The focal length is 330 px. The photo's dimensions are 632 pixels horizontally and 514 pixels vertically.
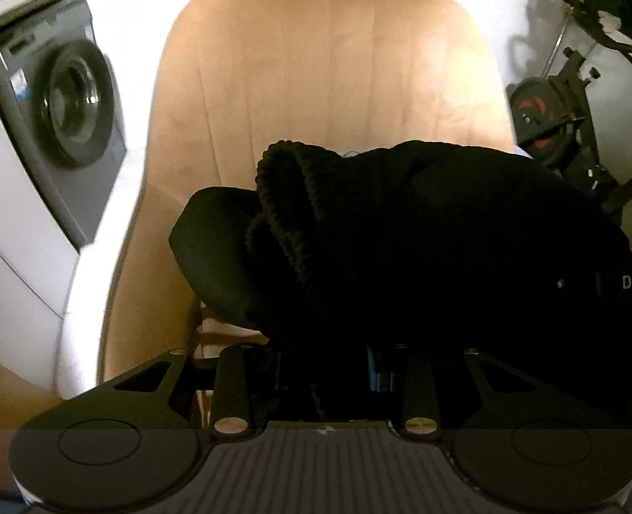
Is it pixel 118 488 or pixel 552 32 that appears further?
pixel 552 32

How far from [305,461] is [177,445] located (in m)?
0.03

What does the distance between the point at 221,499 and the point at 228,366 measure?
0.05 meters

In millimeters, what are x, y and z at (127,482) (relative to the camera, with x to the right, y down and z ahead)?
(-33, 39, 40)

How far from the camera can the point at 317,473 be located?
0.157ft

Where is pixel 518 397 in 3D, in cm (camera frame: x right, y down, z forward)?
(4.8, 3.3, 6.2)

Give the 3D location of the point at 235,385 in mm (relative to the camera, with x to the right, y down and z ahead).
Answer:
(-21, 33, 78)

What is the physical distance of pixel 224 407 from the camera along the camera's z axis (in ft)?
0.22

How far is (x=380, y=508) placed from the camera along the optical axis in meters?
0.04

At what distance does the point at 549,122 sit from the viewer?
3.474ft

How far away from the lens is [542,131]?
110.7 cm

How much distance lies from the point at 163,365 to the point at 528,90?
1634 mm

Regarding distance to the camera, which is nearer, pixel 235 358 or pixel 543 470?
pixel 543 470

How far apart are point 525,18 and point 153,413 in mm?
1750

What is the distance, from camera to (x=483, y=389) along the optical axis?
2.67 inches

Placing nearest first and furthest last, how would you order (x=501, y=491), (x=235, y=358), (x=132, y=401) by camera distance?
1. (x=501, y=491)
2. (x=132, y=401)
3. (x=235, y=358)

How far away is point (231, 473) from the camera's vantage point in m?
0.05

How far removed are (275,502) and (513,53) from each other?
175.7cm

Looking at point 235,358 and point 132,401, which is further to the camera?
point 235,358

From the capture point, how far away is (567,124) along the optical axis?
0.97m

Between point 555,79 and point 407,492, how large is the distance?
157.4 cm

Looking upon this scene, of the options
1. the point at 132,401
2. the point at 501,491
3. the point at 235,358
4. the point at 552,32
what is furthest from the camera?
the point at 552,32

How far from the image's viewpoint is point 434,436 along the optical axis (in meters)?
0.06
